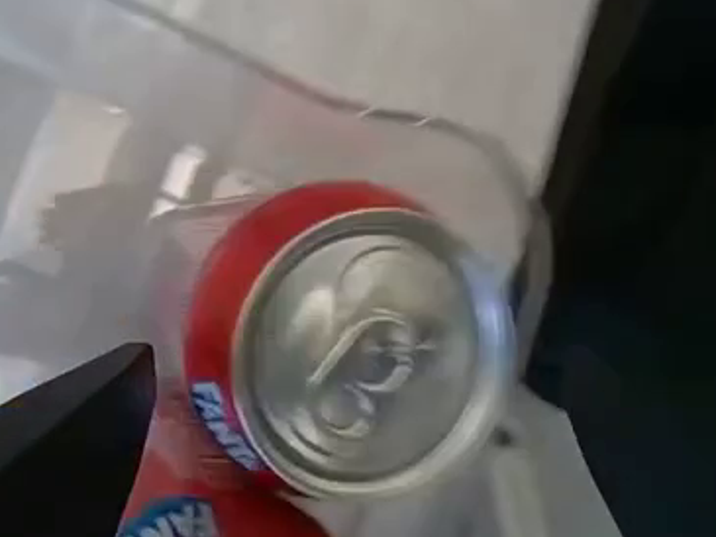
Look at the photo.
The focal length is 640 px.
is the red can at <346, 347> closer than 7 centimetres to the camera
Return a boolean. false
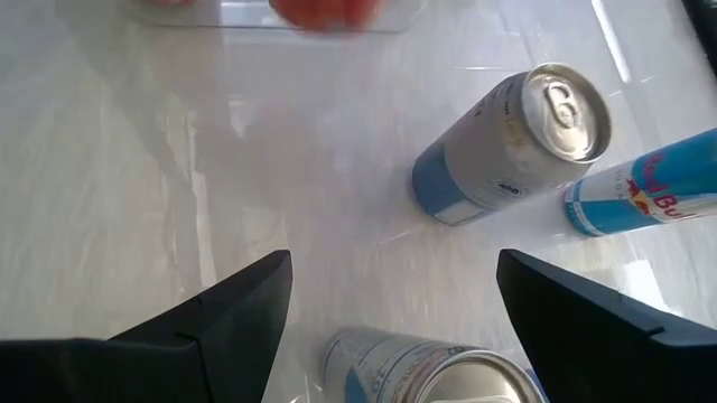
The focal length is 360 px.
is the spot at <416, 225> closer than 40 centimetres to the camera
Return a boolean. true
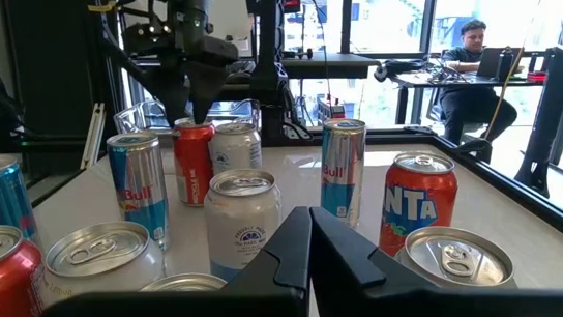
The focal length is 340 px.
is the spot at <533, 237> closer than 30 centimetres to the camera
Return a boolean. false
